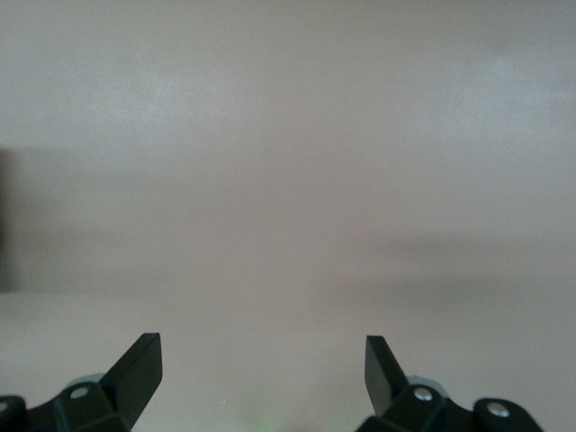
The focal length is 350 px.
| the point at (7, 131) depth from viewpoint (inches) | 22 |
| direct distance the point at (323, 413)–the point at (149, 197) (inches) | 20 |
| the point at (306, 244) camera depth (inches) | 23 |
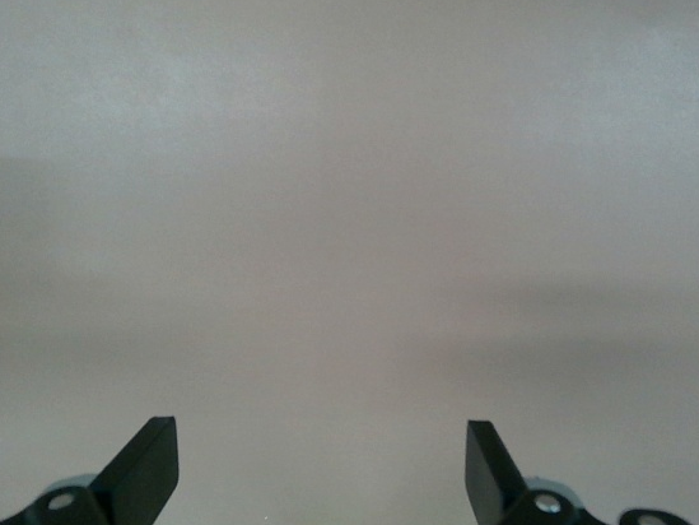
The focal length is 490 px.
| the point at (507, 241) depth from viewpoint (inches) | 22 |
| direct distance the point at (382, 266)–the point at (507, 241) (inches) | 6 |
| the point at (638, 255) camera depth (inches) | 22 |
